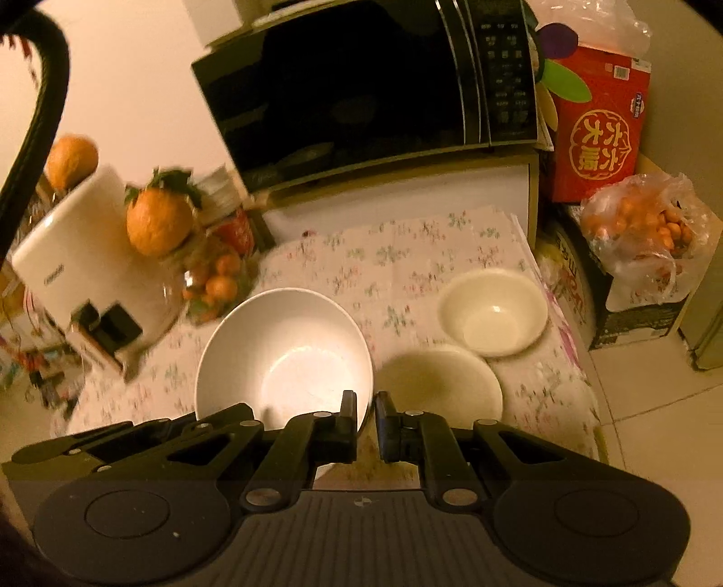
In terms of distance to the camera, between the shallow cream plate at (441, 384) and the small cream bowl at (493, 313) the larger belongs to the small cream bowl.
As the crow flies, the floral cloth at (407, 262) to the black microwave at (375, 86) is 24.9 cm.
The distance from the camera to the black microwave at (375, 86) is 35.1 cm.
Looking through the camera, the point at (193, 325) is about 48.3 cm away.
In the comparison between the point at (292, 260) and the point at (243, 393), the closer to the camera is the point at (243, 393).
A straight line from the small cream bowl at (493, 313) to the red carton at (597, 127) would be 48.8 cm long.
